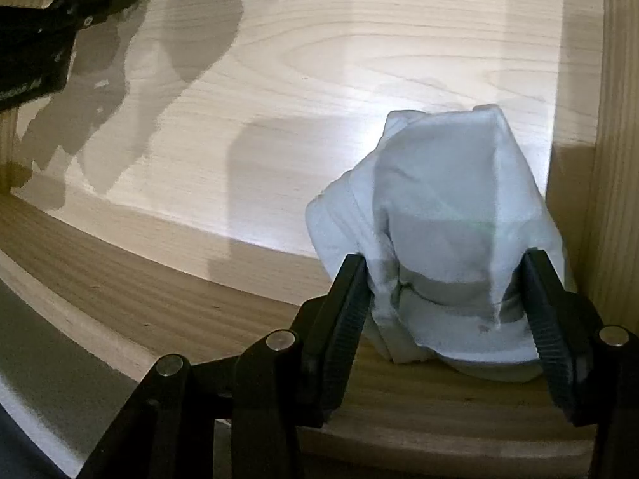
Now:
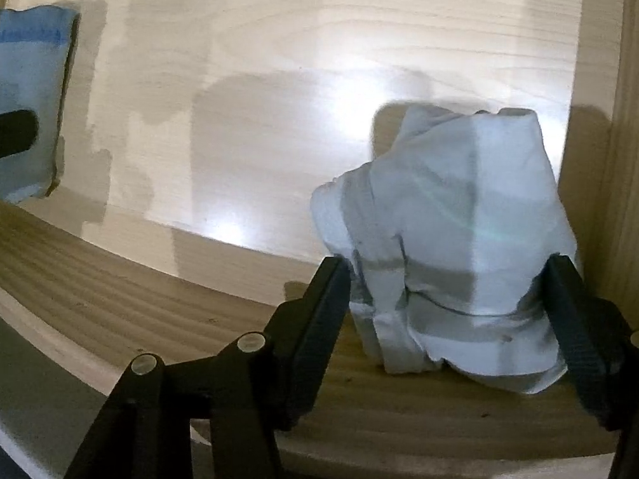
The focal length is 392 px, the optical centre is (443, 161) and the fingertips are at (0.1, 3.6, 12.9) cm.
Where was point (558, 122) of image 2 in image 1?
[544, 121]
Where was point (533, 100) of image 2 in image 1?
[520, 100]
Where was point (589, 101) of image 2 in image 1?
[574, 99]
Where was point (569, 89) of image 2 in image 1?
[554, 88]
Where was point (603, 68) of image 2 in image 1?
[587, 67]
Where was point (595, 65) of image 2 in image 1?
[579, 64]
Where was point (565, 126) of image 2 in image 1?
[551, 125]
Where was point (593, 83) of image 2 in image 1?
[578, 82]
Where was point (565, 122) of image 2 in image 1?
[551, 121]
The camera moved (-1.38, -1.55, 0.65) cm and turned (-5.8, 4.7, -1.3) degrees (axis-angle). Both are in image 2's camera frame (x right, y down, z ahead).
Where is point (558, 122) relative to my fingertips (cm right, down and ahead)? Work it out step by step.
Match in image 1: (544, 121)
Lens distortion: small
Without the rotation = (544, 121) rotated by (5.8, -4.7, 1.3) degrees = (513, 83)
Shift in x = 513 - 558 = -45 px
Pixels from centre = 513 - 443 = 70 px
Depth = (focal length · move right - pixels from centre · move ahead) / shift = (392 · (-1.38) - 70 · 0.65) / (-45) = (-540.96 - 45.5) / (-45) = -586.46 / (-45) = 13.0 cm
Right of the camera = (x - centre x) · depth / focal length = (558 - 443) · 13.0 / 392 = 3.8 cm
Down from the camera = (y - centre y) · depth / focal length = (122 - 161) · 13.0 / 392 = -1.3 cm
Offset = (right, down, depth) - fingertips = (3.8, -1.3, 13.0) - (0.1, 3.6, 12.9) = (3.7, -4.9, 0.1) cm
Would the fingertips close on that exact spot? no
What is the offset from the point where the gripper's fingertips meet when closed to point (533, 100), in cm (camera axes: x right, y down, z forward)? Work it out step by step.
Match in image 1: (520, 100)
Lens distortion: small
Without the rotation = (520, 100) rotated by (5.8, -4.7, 1.3) degrees = (490, 61)
Shift in x = 490 - 533 = -43 px
Pixels from centre = 490 - 443 = 47 px
Depth = (focal length · move right - pixels from centre · move ahead) / shift = (392 · (-1.38) - 47 · 0.65) / (-43) = (-540.96 - 30.55) / (-43) = -571.51 / (-43) = 13.3 cm
Right of the camera ≈ 3.2 cm
Down from the camera ≈ -2.2 cm
Offset = (right, down, depth) - fingertips = (3.2, -2.2, 13.3) - (0.1, 3.6, 12.9) = (3.1, -5.8, 0.4) cm
Would the fingertips close on that exact spot? no
